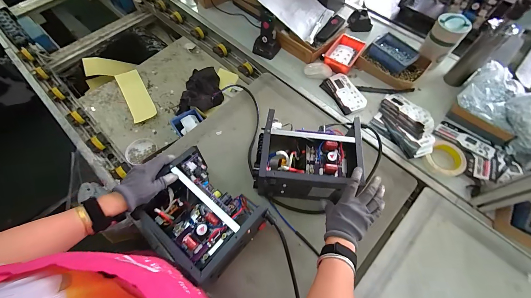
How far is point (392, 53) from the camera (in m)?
0.812
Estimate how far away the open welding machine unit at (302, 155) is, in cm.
60.2
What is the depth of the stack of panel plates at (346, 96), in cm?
80.0
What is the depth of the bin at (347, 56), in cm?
85.6
